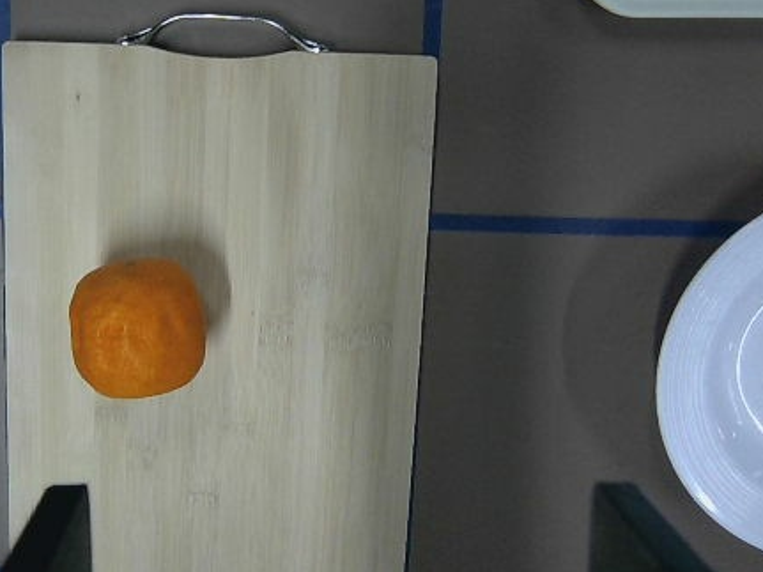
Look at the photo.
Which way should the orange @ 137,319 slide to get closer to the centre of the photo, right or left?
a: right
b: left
a
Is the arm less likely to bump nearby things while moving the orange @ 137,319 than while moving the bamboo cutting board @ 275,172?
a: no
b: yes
b
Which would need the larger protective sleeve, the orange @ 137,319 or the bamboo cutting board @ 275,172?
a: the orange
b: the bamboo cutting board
b
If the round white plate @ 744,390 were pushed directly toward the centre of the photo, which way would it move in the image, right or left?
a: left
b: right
a
